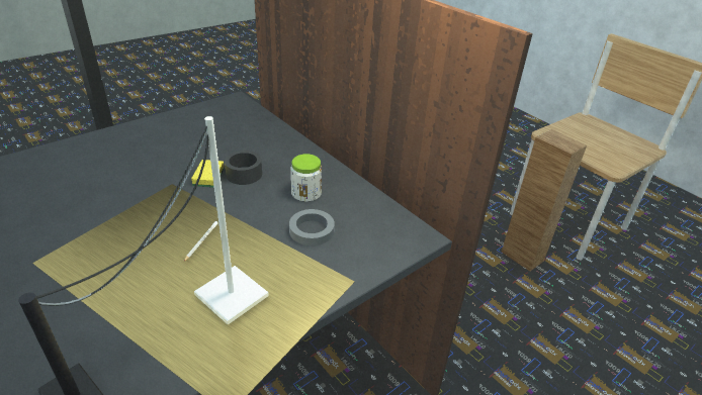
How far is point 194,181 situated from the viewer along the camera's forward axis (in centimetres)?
135.6

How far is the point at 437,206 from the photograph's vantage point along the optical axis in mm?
1362

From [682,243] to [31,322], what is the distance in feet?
8.723

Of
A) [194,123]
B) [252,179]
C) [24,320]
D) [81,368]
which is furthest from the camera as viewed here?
[194,123]

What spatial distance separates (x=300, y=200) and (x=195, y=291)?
0.385 metres

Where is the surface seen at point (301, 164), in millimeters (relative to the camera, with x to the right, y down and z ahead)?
(-125, -85, 1288)

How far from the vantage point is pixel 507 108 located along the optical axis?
1.075 m

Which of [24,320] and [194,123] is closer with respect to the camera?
[24,320]

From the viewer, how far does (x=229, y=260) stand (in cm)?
99.6

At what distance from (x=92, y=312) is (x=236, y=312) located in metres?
0.287

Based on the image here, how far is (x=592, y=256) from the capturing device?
7.658 feet

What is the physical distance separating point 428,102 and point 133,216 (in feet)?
2.572

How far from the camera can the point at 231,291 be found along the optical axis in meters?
1.046

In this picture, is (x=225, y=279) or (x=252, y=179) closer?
(x=225, y=279)

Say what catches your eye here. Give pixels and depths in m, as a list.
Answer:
- jar [305,178]: 1.283 m

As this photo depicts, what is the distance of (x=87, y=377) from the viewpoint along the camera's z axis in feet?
2.893

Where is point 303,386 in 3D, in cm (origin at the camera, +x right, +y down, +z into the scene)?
(-16.0, 64.2, 173.5)

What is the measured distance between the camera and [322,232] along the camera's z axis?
1.203 metres
